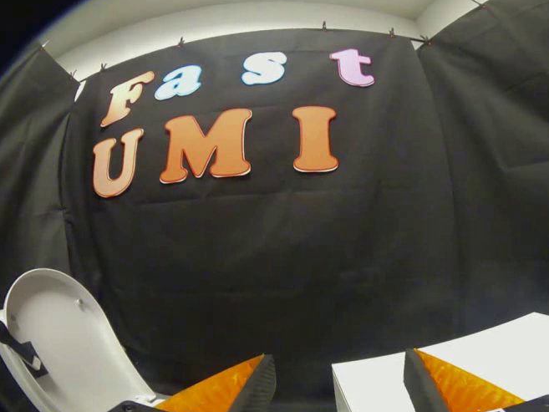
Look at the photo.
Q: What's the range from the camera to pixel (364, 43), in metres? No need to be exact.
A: Estimated at 1.24 m.
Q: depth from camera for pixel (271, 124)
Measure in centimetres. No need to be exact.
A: Around 120 cm.
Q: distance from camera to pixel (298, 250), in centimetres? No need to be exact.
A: I'd estimate 112 cm.
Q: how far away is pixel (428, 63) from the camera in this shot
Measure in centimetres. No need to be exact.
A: Roughly 112 cm.
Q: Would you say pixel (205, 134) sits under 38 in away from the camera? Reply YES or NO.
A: NO.
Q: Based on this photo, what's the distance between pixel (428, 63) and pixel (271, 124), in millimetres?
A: Best guess: 967 mm.
